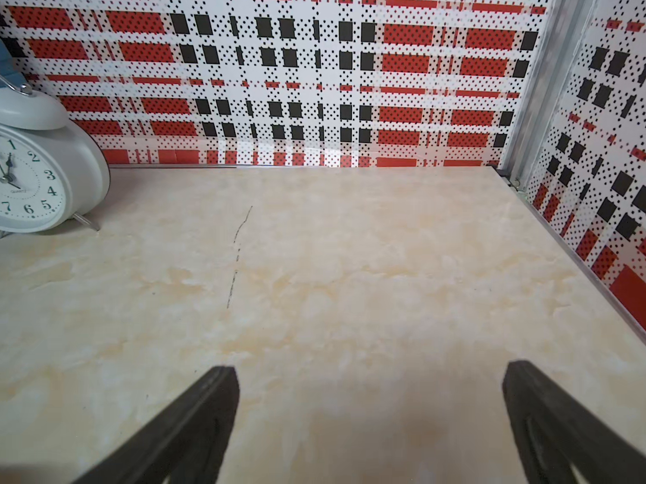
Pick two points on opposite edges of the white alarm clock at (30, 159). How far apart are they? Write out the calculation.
Physical span ~ 13.0 cm
Endpoints: (30, 89), (30, 232)
Apparent span = 232 - 89 = 143 px
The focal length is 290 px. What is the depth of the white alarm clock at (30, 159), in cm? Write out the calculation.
Depth = focal length * physical span / apparent span = 290 * 13.0 / 143 = 26.4 cm
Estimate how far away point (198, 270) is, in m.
0.284
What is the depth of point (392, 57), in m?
0.418
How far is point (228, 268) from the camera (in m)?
0.287
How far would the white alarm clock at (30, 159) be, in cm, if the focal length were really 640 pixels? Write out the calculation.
Depth = focal length * physical span / apparent span = 640 * 13.0 / 143 = 58.2 cm
